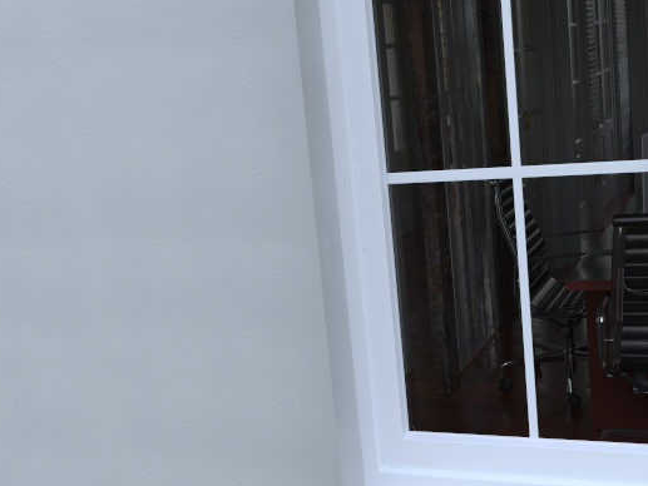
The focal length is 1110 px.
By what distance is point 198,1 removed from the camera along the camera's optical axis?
251 centimetres

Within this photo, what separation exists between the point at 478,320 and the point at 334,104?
12.5ft

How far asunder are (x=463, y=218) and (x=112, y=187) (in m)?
3.26

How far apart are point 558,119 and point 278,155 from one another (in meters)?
5.51

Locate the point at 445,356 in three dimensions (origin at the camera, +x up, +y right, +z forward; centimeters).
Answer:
(-53, 57, 527)

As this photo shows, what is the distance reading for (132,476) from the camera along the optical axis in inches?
112

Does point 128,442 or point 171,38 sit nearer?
point 171,38

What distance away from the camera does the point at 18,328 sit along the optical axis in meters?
2.90

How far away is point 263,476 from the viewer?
2700 millimetres

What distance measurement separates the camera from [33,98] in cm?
273

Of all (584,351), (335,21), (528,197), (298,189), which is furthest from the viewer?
(528,197)

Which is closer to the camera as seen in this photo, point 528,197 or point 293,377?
point 293,377

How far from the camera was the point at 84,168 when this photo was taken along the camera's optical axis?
8.91 feet

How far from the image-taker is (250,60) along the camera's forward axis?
249 centimetres

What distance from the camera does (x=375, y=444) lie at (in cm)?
242

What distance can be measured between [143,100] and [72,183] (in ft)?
0.99

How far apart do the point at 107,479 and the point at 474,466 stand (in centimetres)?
104

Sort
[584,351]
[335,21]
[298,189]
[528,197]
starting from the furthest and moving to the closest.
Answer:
[528,197] → [584,351] → [298,189] → [335,21]

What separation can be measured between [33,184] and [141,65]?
0.45 metres

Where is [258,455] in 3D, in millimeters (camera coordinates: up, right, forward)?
(-518, -159, 2694)

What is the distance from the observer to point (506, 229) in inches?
198

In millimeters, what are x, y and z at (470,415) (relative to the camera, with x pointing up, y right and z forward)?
(-770, 652, 4997)

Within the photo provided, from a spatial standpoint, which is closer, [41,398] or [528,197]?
[41,398]
